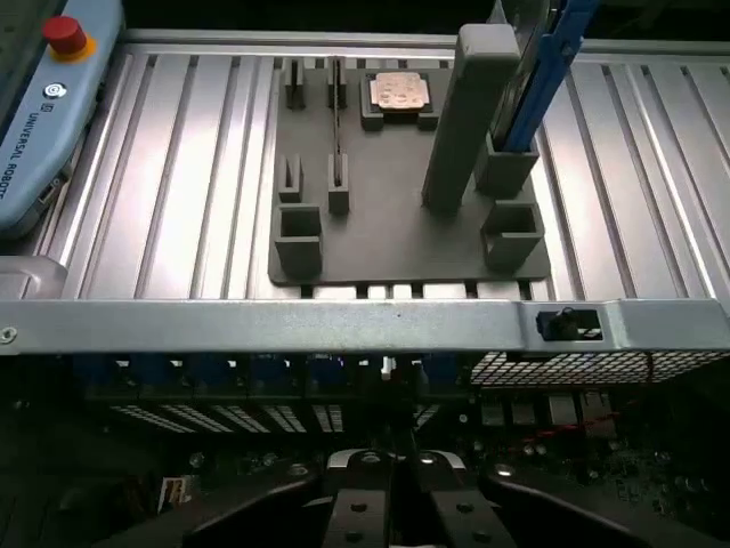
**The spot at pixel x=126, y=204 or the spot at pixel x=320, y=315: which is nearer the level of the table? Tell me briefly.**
It's the spot at pixel x=126, y=204.

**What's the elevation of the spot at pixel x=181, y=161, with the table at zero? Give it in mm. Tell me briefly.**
It's 0 mm up.

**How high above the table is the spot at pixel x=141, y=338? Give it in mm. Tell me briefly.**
It's 167 mm up.

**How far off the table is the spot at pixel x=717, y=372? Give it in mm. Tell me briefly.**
It's 89 mm up.

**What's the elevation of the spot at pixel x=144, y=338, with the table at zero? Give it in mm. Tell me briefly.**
It's 167 mm up.

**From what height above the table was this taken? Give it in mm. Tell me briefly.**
It's 294 mm up.

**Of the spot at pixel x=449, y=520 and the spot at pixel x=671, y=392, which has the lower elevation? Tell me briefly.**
It's the spot at pixel x=671, y=392.

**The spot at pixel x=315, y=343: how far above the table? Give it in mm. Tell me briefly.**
Its height is 168 mm.

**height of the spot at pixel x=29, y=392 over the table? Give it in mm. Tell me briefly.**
It's 142 mm up.

